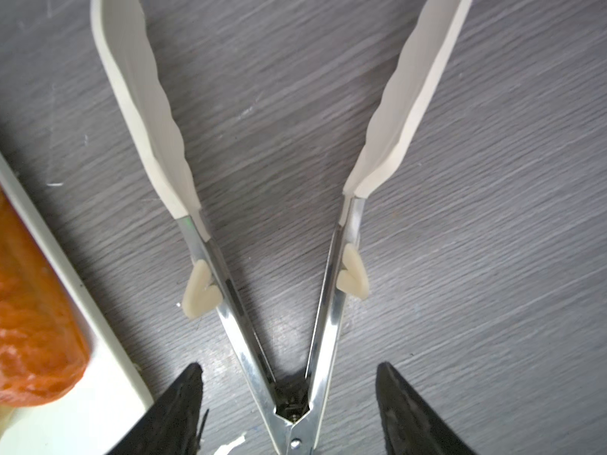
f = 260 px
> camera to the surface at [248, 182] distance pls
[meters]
Around 0.13 meters
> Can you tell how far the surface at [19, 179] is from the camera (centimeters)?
Around 12 centimeters
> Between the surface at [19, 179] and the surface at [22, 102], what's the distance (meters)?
Around 0.03 meters
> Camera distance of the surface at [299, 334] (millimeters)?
Around 141 millimeters
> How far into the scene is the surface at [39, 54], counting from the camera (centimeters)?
Around 11 centimeters
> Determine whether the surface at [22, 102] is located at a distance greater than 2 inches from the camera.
Yes
